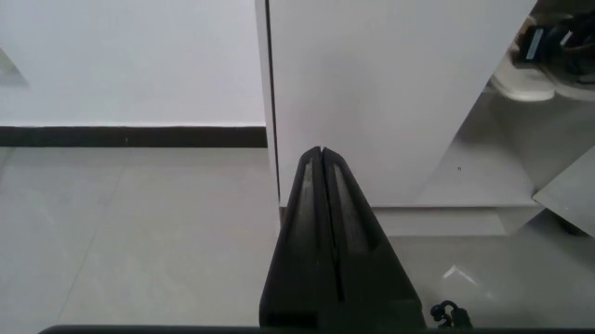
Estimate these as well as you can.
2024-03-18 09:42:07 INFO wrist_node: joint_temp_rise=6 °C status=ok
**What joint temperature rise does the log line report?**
6 °C

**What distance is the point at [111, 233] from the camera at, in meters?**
0.692

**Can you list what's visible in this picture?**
There is a black gripper, a pale shiny floor, a white wall with a dark strip along its base, a white cabinet-like panel, and some pale and black items on the right.

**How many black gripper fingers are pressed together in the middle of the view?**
Two

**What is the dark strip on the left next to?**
The dark strip runs along the bottom of the white wall, next to the pale floor.

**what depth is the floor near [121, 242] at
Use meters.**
0.680

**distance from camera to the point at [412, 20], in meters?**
0.301

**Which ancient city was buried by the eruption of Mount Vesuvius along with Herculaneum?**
Pompeii

